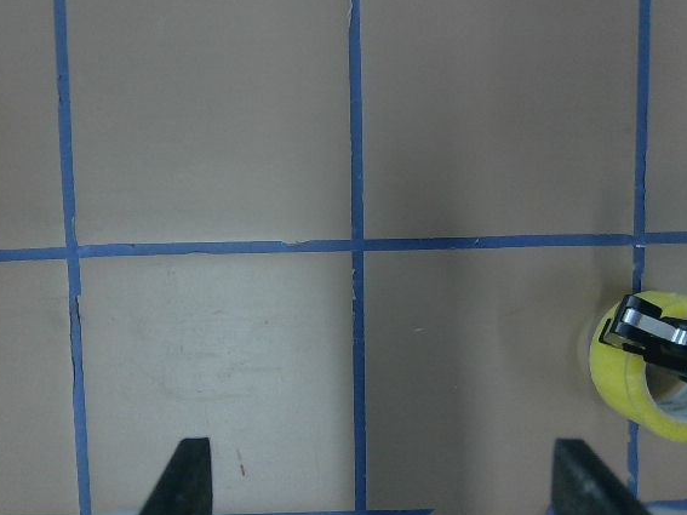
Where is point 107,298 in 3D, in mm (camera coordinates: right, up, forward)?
(-200, -35, 473)

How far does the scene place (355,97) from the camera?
18.31 inches

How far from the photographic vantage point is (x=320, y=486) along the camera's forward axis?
493mm

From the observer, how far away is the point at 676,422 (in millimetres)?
428

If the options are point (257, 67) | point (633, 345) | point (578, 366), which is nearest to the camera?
point (633, 345)

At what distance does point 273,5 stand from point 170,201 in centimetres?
18.2

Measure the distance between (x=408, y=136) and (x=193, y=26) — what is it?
0.652 feet

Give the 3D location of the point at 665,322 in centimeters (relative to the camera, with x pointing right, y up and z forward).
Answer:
(19.9, -4.0, 35.1)

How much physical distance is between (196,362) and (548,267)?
12.25 inches

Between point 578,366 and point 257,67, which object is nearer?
point 257,67

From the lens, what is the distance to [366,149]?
0.469m

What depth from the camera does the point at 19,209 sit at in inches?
18.25

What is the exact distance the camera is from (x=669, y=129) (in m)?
0.476

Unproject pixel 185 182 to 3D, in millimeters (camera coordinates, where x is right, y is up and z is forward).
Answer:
(-132, 63, 466)

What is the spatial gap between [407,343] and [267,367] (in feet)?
0.402

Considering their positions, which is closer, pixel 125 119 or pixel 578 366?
pixel 125 119

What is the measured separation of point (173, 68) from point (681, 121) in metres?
0.427

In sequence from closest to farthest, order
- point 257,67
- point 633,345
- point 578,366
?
point 633,345, point 257,67, point 578,366

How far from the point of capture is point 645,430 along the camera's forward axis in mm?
499

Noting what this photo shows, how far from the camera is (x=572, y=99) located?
18.55 inches

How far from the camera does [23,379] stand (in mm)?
476

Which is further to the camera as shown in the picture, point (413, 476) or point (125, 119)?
point (413, 476)

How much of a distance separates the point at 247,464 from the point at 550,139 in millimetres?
380
